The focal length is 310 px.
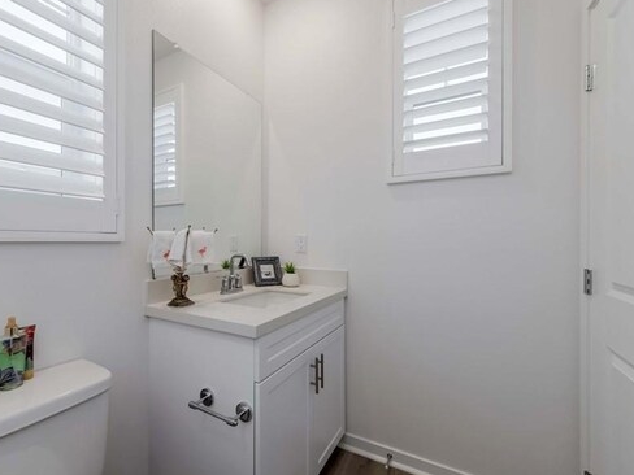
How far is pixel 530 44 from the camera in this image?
4.45ft

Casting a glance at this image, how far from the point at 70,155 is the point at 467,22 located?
1700 mm

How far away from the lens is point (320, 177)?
5.87ft

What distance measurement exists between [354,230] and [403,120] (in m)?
0.60

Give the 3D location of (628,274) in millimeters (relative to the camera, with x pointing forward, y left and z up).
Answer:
(1002, -917, -109)

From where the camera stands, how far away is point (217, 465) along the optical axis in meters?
1.07

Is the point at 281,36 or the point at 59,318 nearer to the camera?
the point at 59,318

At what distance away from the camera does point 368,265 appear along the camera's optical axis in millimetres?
1678

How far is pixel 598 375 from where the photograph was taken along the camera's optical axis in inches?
46.7

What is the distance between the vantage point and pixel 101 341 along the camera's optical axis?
1058 millimetres

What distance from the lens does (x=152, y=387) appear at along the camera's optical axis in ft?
4.00

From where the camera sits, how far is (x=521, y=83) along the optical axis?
4.49ft

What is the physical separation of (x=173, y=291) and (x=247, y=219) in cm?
66

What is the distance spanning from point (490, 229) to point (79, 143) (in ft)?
5.37

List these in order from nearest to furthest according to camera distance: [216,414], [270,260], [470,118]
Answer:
[216,414] < [470,118] < [270,260]

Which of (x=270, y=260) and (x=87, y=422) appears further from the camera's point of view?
(x=270, y=260)

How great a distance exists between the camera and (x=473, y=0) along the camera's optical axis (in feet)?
4.72

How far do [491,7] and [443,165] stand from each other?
683 millimetres

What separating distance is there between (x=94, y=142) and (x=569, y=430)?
2111 mm

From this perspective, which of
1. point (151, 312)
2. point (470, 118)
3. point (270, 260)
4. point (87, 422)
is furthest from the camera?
point (270, 260)

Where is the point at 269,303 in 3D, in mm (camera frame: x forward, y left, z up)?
(1534, 245, -326)

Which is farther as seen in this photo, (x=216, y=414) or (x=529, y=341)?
(x=529, y=341)

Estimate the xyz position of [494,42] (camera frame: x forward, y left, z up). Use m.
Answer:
(1.39, -0.75, 0.84)
